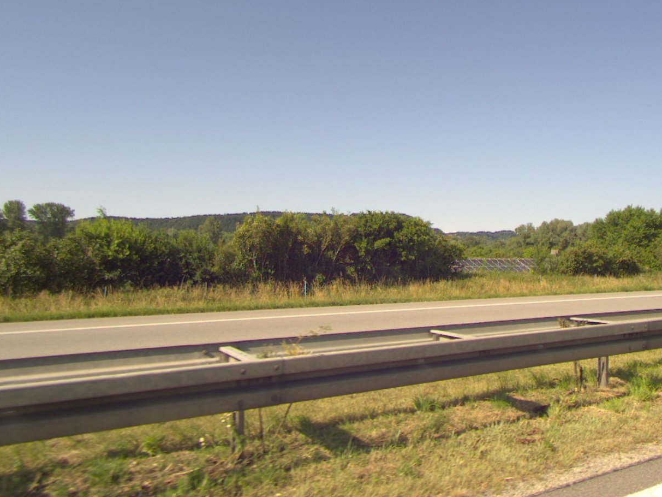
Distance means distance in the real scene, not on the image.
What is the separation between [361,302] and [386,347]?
40.3 ft

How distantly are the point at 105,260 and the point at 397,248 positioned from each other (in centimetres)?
1523

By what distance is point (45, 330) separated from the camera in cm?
1038

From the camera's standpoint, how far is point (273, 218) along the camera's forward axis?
1040 inches

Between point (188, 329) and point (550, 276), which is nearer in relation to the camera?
point (188, 329)

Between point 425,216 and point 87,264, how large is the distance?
798 inches

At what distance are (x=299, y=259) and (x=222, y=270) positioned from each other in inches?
158

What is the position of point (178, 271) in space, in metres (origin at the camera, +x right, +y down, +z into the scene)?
(-7.47, 1.08, 26.60)

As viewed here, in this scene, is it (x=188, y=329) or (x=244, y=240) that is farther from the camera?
(x=244, y=240)

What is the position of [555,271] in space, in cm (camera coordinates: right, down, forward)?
(1481, 143, 3491)

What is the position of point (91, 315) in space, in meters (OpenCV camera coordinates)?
(-5.69, 1.52, 13.03)

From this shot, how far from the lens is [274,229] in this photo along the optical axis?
2684 centimetres

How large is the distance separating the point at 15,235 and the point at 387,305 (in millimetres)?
15998

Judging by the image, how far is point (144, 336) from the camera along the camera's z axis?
9.26m

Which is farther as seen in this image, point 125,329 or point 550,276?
point 550,276

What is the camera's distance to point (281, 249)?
2745 centimetres

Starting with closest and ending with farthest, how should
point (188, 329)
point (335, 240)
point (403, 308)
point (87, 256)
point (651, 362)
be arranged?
point (651, 362), point (188, 329), point (403, 308), point (87, 256), point (335, 240)

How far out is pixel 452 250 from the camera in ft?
108

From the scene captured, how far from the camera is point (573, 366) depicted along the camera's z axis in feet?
20.5

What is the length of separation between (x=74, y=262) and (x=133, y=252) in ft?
7.95

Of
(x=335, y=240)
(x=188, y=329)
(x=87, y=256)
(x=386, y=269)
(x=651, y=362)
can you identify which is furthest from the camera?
(x=386, y=269)

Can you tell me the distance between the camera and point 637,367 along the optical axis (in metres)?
6.05

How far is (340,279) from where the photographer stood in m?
28.1
